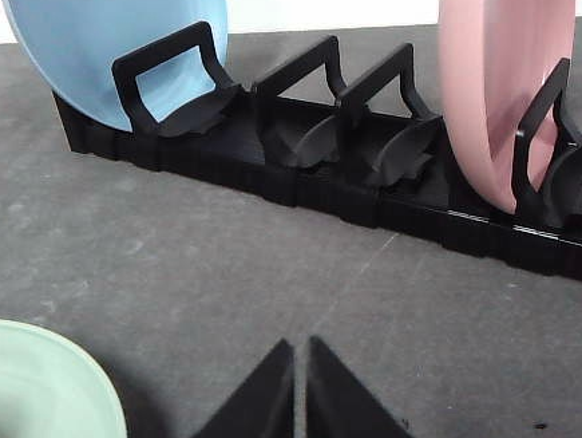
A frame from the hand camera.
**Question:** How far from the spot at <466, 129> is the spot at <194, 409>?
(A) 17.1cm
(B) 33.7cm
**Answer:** (A) 17.1cm

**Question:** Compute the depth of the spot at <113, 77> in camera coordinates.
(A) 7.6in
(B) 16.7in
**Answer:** (B) 16.7in

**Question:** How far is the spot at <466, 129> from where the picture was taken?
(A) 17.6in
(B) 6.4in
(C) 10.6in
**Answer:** (C) 10.6in

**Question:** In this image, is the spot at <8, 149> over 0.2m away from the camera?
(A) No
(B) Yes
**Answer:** (B) Yes

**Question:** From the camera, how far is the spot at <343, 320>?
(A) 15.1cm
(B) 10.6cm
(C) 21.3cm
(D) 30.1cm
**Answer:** (D) 30.1cm

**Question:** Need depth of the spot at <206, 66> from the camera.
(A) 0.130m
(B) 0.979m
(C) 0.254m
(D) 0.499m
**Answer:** (D) 0.499m

